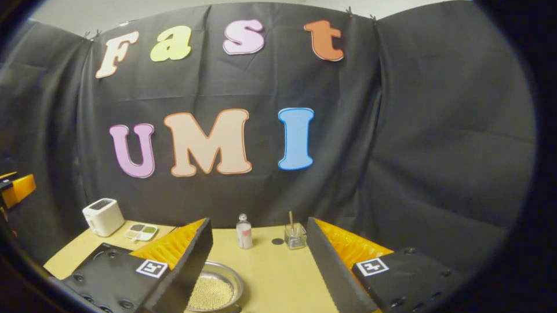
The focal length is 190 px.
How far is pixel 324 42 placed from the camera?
77.1 centimetres

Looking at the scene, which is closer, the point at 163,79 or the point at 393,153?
the point at 163,79

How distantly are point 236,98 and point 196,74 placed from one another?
0.226 meters

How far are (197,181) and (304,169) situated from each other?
51.1 centimetres

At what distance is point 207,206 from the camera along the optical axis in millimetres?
823

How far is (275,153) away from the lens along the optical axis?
84.3 centimetres

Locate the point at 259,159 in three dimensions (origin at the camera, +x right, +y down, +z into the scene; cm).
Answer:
(-8.5, 1.5, 83.2)

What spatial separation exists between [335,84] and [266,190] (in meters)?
0.683

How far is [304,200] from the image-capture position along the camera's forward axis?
2.975 feet

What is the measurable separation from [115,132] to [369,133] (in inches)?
51.06

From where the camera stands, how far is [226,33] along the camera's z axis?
2.228 ft

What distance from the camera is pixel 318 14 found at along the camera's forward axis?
2.387 feet

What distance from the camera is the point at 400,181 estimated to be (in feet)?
2.334

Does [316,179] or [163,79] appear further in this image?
[316,179]

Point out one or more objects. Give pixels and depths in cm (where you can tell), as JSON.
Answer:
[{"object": "divided dish", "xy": [141, 231], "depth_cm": 68.9}, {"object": "glass", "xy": [295, 235]}, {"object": "pot", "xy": [216, 291]}, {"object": "small bottle", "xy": [243, 233], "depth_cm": 67.9}, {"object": "worktop", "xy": [283, 291]}, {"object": "toaster", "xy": [102, 217]}]

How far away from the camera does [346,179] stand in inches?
37.40

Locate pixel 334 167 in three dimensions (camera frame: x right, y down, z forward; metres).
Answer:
(0.278, 0.064, 0.891)
